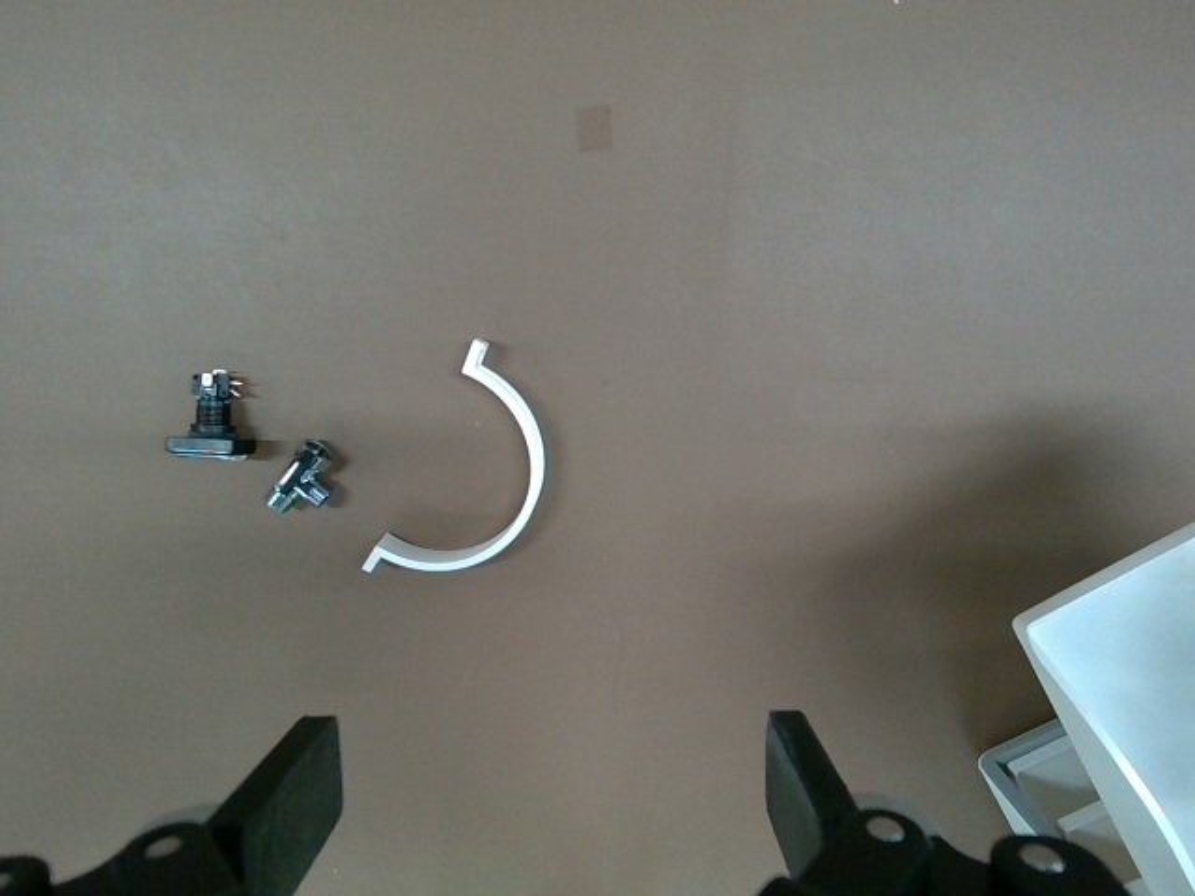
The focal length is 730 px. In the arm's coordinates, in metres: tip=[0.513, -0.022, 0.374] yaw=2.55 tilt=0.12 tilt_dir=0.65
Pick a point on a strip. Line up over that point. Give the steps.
Strip: pixel (538, 467)
Where the gripper would land: (609, 436)
Error right in the picture ≈ -0.052 m
Error up in the picture ≈ -0.021 m
Picture right, in the arm's axes = (cos(yaw), sin(yaw)) = (cos(2.55), sin(2.55)) = (-0.830, 0.558)
Picture up, in the arm's axes = (-sin(yaw), cos(yaw)) = (-0.558, -0.830)
Move = error right · picture right + error up · picture up = -0.052 · (-0.830, 0.558) + (-0.021) · (-0.558, -0.830) = (0.055, -0.012) m
Target = tip + move = (0.513, -0.022) + (0.055, -0.012) = (0.568, -0.034) m
Length of the move = √(0.055² + (-0.012)²) = 0.056 m
Lined up to begin with (within 0.02 m)? 0.056 ≥ 0.02, so no
